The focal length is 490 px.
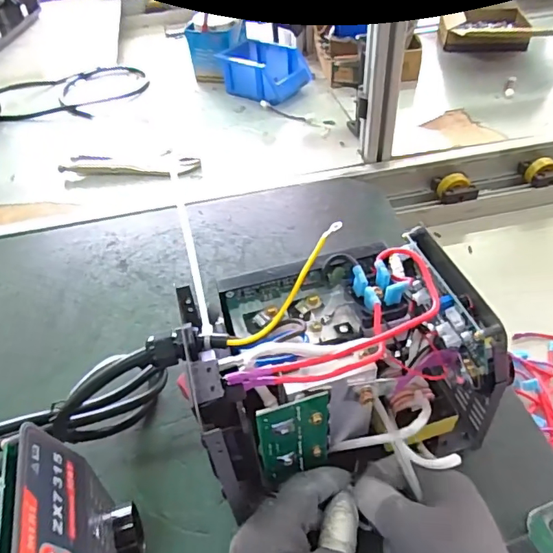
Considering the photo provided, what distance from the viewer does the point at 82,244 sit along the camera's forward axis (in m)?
0.63

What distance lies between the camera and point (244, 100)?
89.5 cm

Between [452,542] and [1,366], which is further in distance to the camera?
[1,366]

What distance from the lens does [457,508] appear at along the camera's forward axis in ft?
0.97

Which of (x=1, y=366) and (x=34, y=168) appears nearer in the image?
(x=1, y=366)

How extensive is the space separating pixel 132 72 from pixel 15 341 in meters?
0.70

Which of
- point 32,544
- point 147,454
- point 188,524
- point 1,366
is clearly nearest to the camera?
point 32,544

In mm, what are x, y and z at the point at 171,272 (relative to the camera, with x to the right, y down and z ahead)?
(-125, -4, 584)

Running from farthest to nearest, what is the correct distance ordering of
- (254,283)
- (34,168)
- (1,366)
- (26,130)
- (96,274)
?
(26,130), (34,168), (96,274), (1,366), (254,283)

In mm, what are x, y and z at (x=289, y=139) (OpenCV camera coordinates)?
(22, -231, 823)

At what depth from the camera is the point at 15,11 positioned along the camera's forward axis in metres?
1.28

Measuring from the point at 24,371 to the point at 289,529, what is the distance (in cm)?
33.4

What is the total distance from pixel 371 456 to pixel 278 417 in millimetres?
114

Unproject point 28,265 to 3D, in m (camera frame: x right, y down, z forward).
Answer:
(-0.305, -0.014, 0.601)

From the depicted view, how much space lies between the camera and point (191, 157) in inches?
30.20

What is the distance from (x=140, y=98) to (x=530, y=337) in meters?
0.78

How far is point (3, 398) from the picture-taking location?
0.48m

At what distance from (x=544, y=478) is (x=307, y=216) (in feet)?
1.28

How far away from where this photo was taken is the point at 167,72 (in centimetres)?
102.0

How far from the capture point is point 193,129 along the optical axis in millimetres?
823

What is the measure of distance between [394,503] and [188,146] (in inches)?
25.05

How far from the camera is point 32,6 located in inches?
51.36

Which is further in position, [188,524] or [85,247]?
[85,247]
